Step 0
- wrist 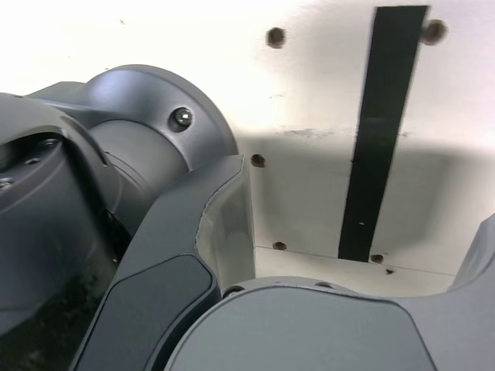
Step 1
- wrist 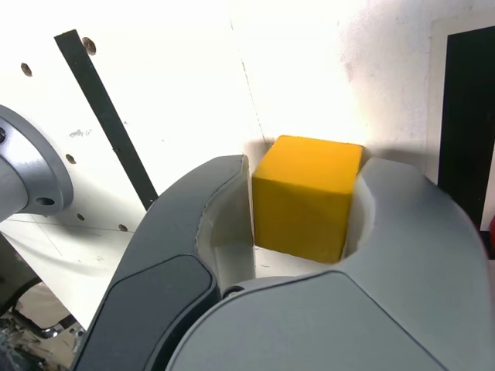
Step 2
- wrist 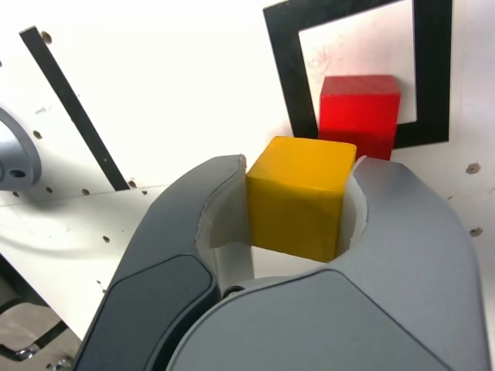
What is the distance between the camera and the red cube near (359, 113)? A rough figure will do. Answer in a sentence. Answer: The depth is 16 cm.
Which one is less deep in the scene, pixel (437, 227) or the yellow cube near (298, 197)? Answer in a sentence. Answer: It looks like pixel (437, 227) is nearer.
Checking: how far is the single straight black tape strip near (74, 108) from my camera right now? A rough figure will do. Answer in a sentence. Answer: It's roughly 26 cm from the lens.
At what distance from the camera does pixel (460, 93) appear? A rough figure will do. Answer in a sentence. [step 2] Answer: The camera is 18 cm from pixel (460, 93).
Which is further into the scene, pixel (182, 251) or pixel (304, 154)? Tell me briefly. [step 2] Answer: Pixel (304, 154).
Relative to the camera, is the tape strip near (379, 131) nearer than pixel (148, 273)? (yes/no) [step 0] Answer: no
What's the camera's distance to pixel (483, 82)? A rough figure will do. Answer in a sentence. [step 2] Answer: It's roughly 17 cm from the lens.
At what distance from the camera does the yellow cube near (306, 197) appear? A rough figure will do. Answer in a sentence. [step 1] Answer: I'd estimate 11 cm.
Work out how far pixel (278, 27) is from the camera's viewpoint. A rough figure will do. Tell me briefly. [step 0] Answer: 14 cm or so.
